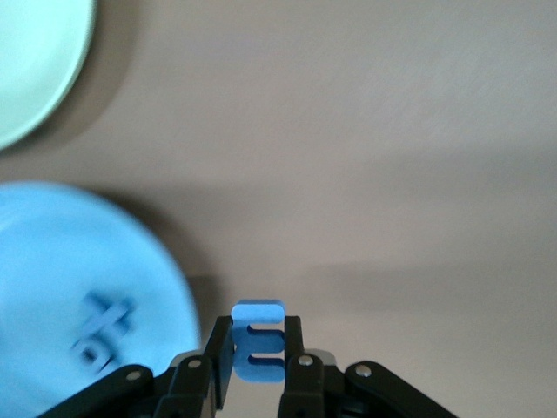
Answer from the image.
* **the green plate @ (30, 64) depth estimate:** 0.21 meters
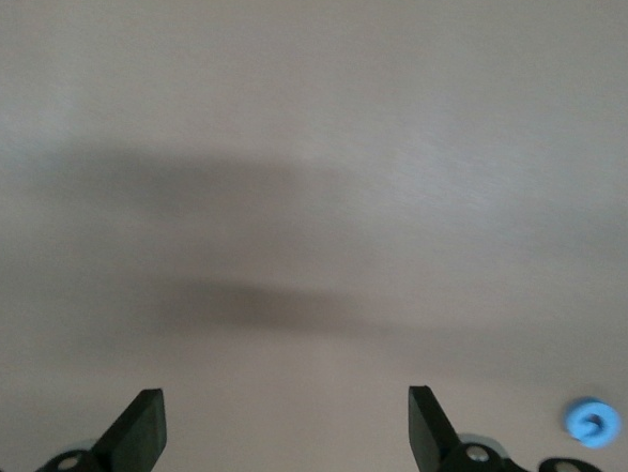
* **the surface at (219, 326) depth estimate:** 0.27 meters
